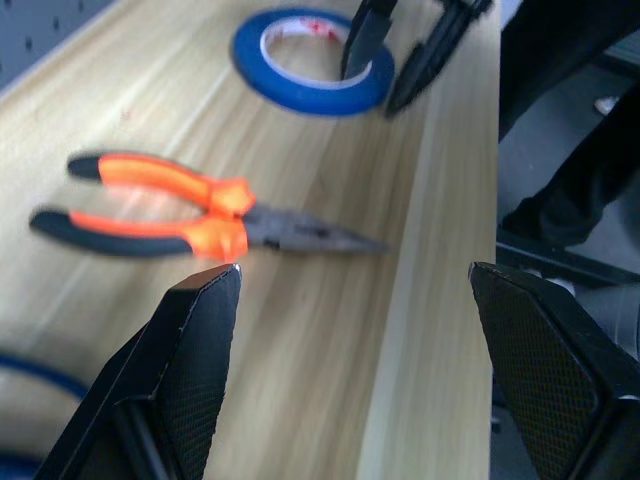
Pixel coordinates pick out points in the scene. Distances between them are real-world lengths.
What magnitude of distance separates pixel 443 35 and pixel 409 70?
1.02 inches

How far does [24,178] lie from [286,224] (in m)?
0.128

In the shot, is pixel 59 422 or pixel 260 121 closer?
pixel 59 422

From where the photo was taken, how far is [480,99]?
29.3 centimetres

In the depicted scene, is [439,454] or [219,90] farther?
[219,90]

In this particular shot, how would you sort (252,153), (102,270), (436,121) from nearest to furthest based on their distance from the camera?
1. (102,270)
2. (252,153)
3. (436,121)

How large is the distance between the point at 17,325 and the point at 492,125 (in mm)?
299

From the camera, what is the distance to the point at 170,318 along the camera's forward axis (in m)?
0.071

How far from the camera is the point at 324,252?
0.194m

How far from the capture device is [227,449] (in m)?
0.146

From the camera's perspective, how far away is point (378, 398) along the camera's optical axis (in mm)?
165

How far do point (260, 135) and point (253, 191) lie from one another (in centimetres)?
4.2

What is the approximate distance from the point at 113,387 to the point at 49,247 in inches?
5.63

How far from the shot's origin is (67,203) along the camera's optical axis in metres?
0.186

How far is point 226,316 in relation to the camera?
92 mm

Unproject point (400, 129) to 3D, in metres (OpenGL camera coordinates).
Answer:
(0.052, 0.073, -0.253)

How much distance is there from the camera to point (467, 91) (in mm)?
292

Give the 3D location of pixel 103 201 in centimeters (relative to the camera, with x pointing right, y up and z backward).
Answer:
(-10.4, 2.0, -18.9)

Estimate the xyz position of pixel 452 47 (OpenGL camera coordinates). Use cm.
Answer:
(7.8, 11.4, -22.8)

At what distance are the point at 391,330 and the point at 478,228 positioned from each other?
0.295ft

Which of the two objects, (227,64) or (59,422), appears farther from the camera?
(227,64)

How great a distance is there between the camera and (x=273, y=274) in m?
0.184

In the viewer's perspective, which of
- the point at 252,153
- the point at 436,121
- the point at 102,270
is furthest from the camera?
the point at 436,121
